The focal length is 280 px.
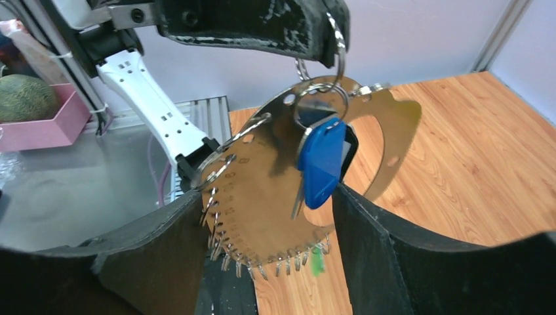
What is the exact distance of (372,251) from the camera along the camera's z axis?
8.8cm

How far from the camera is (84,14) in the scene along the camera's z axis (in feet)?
1.161

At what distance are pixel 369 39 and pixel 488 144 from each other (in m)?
0.352

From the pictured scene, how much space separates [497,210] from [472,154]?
130mm

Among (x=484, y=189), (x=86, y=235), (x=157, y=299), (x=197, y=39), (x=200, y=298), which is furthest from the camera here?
(x=484, y=189)

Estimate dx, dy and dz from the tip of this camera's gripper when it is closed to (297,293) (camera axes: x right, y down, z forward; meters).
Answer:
(0.040, 0.189, 0.273)

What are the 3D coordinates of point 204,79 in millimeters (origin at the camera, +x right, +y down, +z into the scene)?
(-170, -184, 680)

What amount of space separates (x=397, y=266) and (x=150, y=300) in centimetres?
6.4

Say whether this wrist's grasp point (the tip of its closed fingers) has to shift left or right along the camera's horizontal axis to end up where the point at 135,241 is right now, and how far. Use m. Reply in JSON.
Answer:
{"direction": "left", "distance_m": 0.032}

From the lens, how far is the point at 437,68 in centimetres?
77.7

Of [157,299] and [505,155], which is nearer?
[157,299]

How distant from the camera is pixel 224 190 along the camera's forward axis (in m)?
0.114

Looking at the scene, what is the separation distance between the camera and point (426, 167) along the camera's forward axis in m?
0.561

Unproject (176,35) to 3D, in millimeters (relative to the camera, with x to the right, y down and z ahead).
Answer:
(-42, -51, 118)

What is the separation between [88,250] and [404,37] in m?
0.785

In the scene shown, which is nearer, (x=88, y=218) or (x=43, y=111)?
(x=88, y=218)

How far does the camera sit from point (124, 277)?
0.061 meters

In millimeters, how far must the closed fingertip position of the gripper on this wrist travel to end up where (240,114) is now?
555

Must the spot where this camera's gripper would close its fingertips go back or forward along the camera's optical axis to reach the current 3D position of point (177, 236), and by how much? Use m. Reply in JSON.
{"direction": "back", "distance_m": 0.057}

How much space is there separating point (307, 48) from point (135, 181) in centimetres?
56.8

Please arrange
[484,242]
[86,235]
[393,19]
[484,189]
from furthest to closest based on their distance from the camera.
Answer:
[393,19]
[484,189]
[86,235]
[484,242]

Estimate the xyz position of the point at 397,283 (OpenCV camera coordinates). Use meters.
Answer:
(0.031, 0.032, 0.070)

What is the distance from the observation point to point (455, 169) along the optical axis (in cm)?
55.5

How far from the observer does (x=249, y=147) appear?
0.105 metres

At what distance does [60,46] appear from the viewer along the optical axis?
1.762 feet

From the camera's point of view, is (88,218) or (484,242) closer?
(484,242)

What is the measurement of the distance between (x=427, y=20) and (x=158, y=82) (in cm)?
65.5
